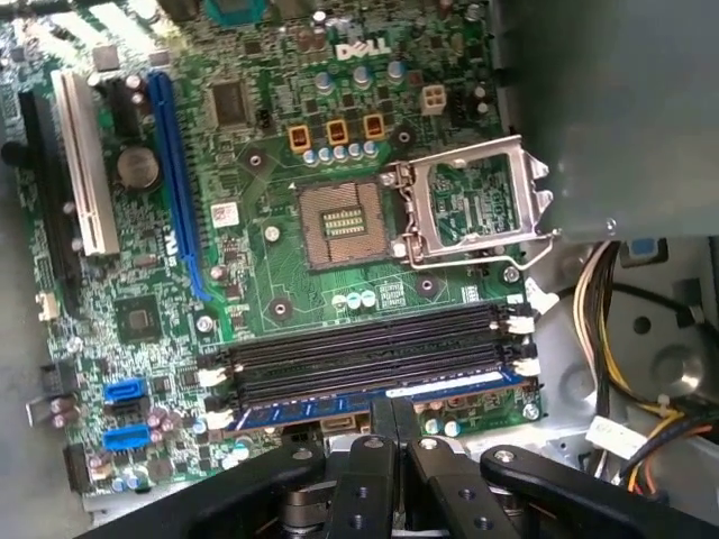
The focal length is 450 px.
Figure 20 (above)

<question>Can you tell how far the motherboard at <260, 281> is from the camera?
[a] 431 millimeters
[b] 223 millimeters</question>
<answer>[b]</answer>
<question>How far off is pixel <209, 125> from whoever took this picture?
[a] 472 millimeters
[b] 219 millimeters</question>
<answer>[b]</answer>
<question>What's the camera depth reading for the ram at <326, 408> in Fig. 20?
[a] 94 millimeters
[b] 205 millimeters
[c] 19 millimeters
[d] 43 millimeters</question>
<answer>[b]</answer>
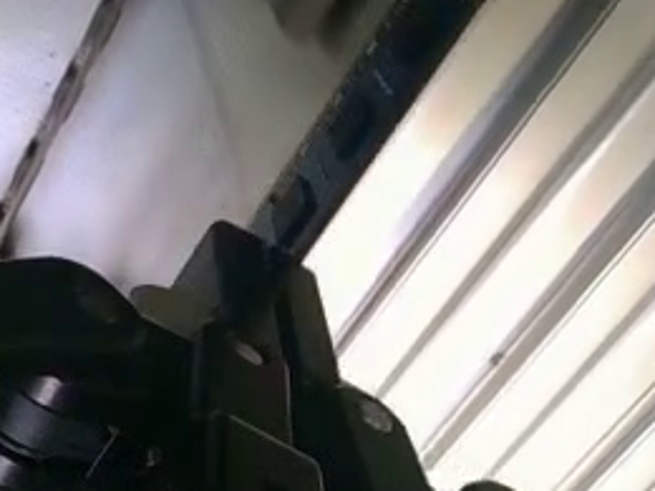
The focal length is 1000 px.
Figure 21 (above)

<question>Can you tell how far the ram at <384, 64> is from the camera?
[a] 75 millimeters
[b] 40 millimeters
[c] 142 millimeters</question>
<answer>[c]</answer>
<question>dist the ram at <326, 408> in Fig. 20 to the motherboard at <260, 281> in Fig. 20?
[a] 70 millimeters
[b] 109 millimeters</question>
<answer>[a]</answer>
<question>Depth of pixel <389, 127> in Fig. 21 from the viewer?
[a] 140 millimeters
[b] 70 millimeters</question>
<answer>[a]</answer>
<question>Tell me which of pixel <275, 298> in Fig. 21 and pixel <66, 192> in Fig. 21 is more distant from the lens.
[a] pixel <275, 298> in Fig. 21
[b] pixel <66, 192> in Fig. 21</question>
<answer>[b]</answer>
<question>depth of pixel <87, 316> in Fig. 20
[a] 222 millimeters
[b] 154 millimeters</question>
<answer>[a]</answer>
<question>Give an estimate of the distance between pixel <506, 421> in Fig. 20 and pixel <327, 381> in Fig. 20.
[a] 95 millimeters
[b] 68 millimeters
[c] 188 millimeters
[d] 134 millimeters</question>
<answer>[a]</answer>
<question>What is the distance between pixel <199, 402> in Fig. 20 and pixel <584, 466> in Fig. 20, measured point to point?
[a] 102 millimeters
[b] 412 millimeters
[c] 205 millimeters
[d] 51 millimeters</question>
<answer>[c]</answer>
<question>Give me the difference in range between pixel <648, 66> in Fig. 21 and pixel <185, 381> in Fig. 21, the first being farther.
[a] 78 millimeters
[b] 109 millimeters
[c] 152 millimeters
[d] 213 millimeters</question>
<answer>[b]</answer>
